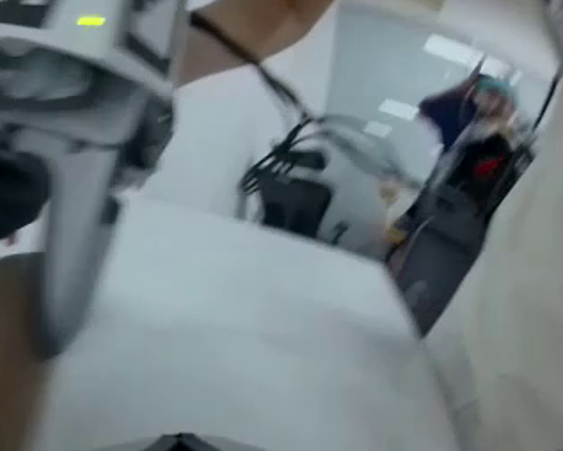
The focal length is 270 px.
(1) How much more remote from the camera is the spot at pixel x=285, y=371 than the spot at pixel x=66, y=208? Roughly is fine.
Solution: 9 cm
(2) how far away is the spot at pixel x=192, y=418 from the camera in this shot
Roughly is fine.
Solution: 11 cm
(3) Which is closer to where the photo was taken from, the spot at pixel x=219, y=387 or the spot at pixel x=109, y=164?
Solution: The spot at pixel x=109, y=164
(4) Quick one: depth of the spot at pixel x=393, y=368? Roughly is fine.
Solution: 23 cm
(5) I want to know how far the spot at pixel x=221, y=340 is from the camera. Roughly is fine.
Solution: 19 cm
